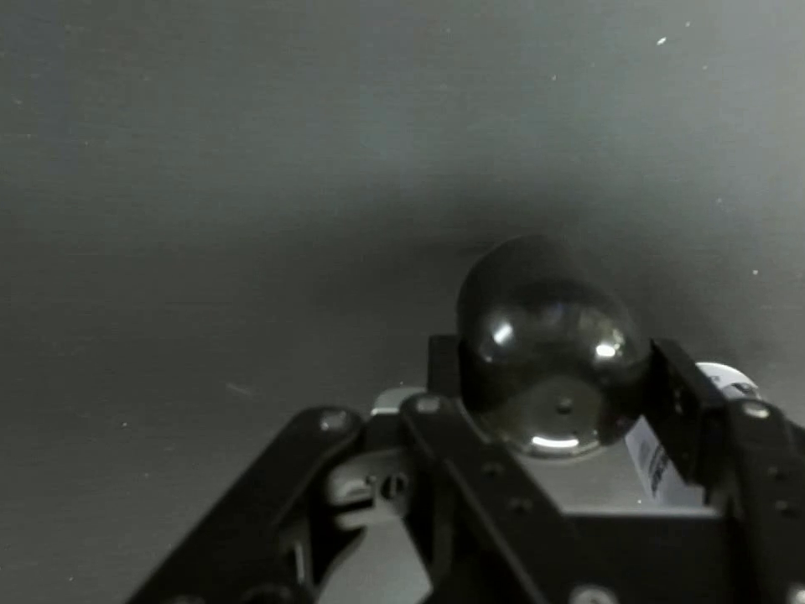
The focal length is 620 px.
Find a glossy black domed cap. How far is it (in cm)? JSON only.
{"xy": [553, 342], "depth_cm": 15.2}
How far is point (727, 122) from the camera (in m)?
0.196
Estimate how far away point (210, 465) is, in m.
0.258
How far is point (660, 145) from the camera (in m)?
0.200
